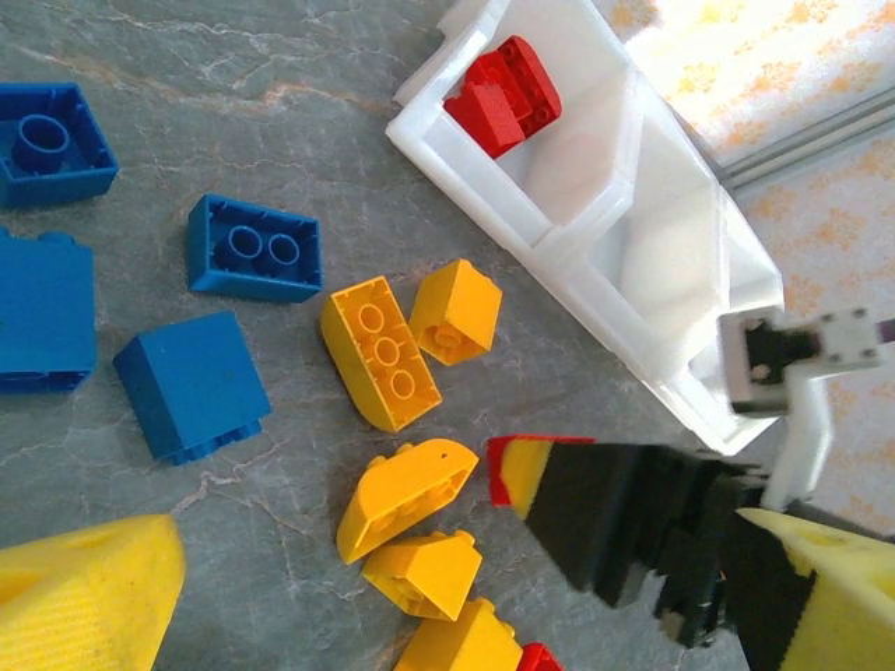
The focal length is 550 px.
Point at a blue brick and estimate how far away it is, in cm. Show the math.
Position in the image: (193, 387)
Edges: (168, 326), (219, 447)
Size in pixels = √((219 - 168)² + (447 - 326)²) = 131 px
Actual size ≈ 4.2 cm
Depth = focal length · actual size / size in pixels = 550 · 4.2 / 131 = 17.6 cm
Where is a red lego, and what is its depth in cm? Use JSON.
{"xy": [533, 650], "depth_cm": 25.3}
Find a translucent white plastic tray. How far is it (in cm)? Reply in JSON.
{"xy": [607, 203], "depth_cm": 31.3}
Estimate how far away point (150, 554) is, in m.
0.089
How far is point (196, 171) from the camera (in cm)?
22.7
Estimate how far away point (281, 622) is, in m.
0.202
